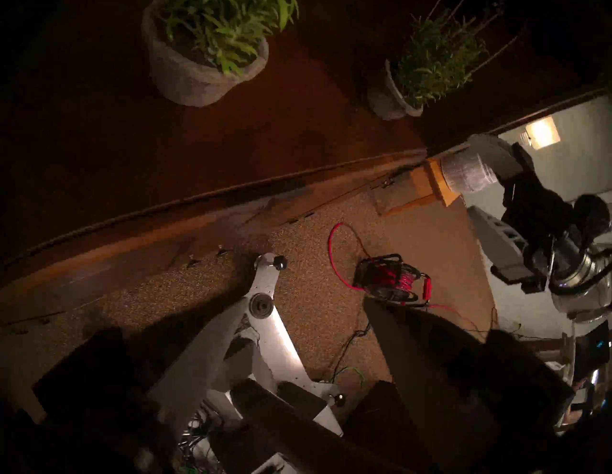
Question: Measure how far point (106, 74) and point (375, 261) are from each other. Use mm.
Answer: ~1317 mm

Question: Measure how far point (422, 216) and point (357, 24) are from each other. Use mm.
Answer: ~1830 mm

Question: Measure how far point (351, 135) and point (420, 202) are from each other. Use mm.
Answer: ~1231 mm

